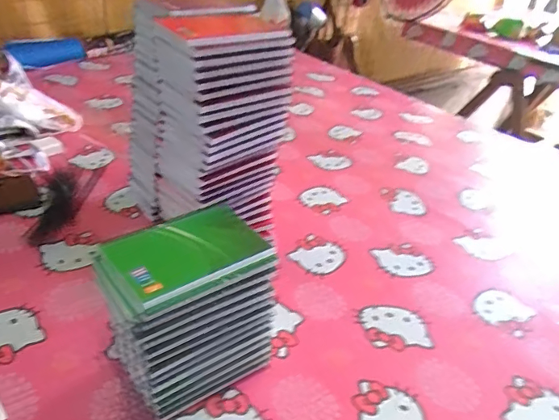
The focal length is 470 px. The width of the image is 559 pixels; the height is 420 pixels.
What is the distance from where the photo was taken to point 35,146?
803 millimetres

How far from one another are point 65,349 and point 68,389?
0.050 m

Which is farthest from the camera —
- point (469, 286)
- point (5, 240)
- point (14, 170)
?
point (14, 170)

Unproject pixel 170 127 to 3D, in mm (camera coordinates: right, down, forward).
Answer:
(-129, -97, 561)

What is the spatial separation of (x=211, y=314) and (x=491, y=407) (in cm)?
31.8

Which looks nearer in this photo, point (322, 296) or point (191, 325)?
point (191, 325)

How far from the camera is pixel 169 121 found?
560mm

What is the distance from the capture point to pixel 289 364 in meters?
0.500

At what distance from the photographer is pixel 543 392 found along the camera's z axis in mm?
522

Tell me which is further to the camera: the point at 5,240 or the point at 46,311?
the point at 5,240

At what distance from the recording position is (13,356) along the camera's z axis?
463 mm

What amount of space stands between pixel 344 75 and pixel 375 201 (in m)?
0.709

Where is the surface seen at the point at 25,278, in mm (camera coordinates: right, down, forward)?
(-311, 83, 556)

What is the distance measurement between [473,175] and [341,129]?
28.7 cm

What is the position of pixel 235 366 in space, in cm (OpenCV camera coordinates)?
(-4.4, 15.4, 45.5)

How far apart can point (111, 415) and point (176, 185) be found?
28.3cm

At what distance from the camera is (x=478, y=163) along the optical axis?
103.6 cm

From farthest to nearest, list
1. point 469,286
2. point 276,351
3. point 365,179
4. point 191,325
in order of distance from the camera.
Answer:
point 365,179 → point 469,286 → point 276,351 → point 191,325

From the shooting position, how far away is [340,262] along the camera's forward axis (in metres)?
0.668

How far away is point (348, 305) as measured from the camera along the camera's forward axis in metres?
0.595

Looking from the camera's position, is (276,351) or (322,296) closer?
(276,351)

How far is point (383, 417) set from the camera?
46.5 centimetres

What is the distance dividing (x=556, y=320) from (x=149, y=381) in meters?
0.532
